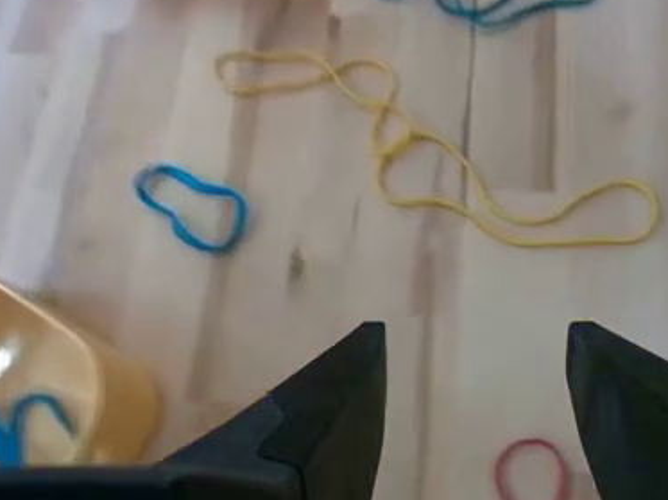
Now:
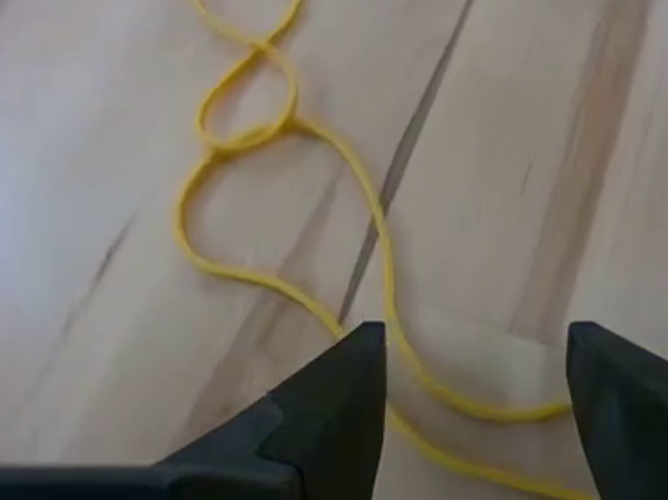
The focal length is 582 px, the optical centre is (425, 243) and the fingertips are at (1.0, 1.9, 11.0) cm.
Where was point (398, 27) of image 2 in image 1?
[443, 77]
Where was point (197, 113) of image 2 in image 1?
[369, 142]
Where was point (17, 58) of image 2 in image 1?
[274, 144]
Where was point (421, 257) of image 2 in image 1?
[488, 170]
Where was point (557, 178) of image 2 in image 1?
[535, 122]
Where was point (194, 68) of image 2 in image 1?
[358, 124]
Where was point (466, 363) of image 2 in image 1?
[521, 206]
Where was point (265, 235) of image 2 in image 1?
[418, 183]
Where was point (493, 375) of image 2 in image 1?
[533, 207]
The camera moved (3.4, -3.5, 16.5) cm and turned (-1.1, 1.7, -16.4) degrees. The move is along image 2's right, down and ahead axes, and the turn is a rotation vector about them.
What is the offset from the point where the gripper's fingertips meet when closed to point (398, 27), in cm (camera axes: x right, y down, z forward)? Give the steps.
Same point in image 1: (443, 77)
Lens distortion: small
Without the rotation = (443, 77) rotated by (1.1, -1.7, 16.4) degrees = (474, 75)
Shift in x = 474 - 398 = 76 px
Pixels from centre = 474 - 425 = 49 px
Depth = (focal length × move right - pixels from centre × move ahead) / shift = (582 × 3.4 - 49 × 16.5) / 76 = (1978.8 - 808.5) / 76 = 1170.3 / 76 = 15.4 cm
Right of the camera = (x - centre x) × depth / focal length = (398 - 425) × 15.4 / 582 = -0.7 cm
Down from the camera = (y - centre y) × depth / focal length = (27 - 243) × 15.4 / 582 = -5.7 cm
From the fingertips = (right, down, depth) - fingertips = (-0.7, -5.7, 15.4) - (1.0, 1.9, 11.0) = (-1.7, -7.6, 4.4) cm
Is that point where the fingertips would close? no
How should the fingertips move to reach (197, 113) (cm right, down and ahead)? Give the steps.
Same point in image 1: (369, 142)
Lens distortion: small
Without the rotation = (369, 142) rotated by (1.1, -1.7, 16.4) degrees = (384, 116)
Shift in x = 384 - 197 = 187 px
Pixels from centre = 384 - 425 = -41 px
Depth = (focal length × move right - pixels from centre × move ahead) / shift = (582 × 3.4 - (-41) × 16.5) / 187 = (1978.8 - (-676.5)) / 187 = 2655.3 / 187 = 14.2 cm
Right of the camera = (x - centre x) × depth / focal length = (197 - 425) × 14.2 / 582 = -5.6 cm
Down from the camera = (y - centre y) × depth / focal length = (113 - 243) × 14.2 / 582 = -3.2 cm
From the fingertips = (right, down, depth) - fingertips = (-5.6, -3.2, 14.2) - (1.0, 1.9, 11.0) = (-6.6, -5.1, 3.2) cm
Is that point where the fingertips would close? no
